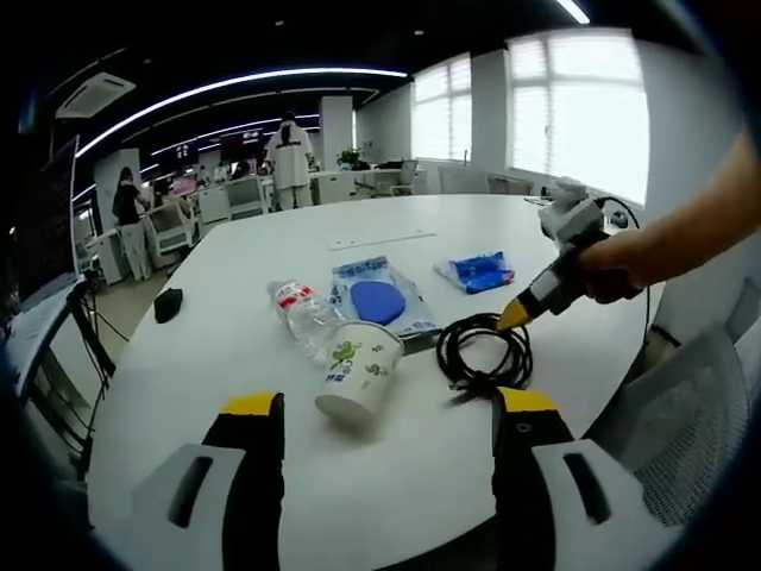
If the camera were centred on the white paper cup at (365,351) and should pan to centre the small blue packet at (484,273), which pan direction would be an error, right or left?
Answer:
left
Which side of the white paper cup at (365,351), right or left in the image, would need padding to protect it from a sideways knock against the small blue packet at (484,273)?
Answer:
right
